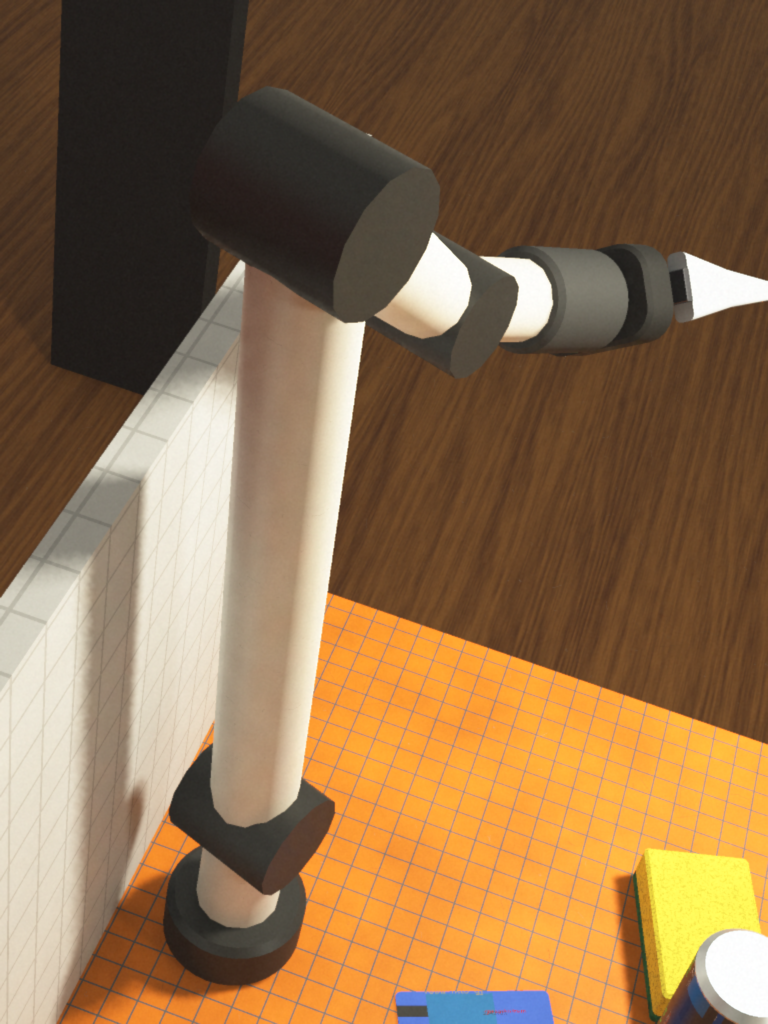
I'd like the distance from the camera to the point at column 54, row 377.
1. 229.5cm
2. 144.3cm
Answer:
1.
Depth ordering question: the point at column 720, row 1013 in front of the point at column 597, row 236 relative to the camera?
1. Yes
2. No
Answer:
1.
For this image, determine the depth of the point at column 566, row 748.
1. 54.3cm
2. 101.9cm
Answer:
2.
